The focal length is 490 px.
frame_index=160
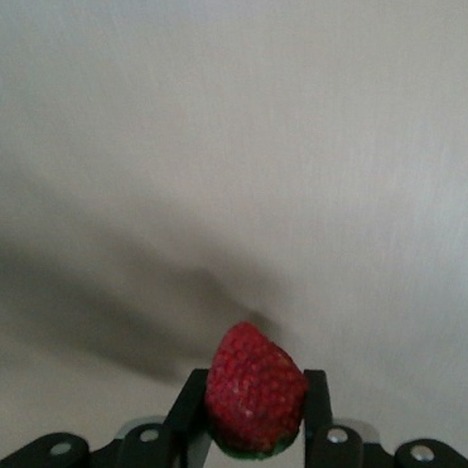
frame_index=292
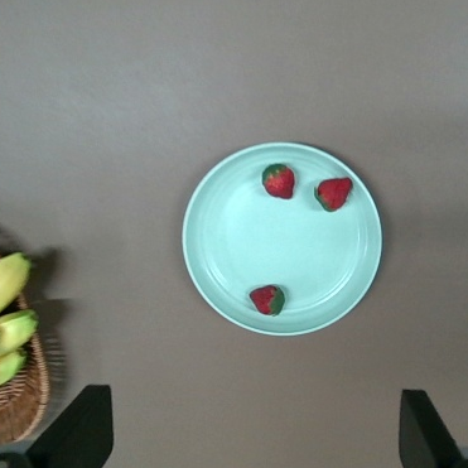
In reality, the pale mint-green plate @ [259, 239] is 20.1 cm wide.
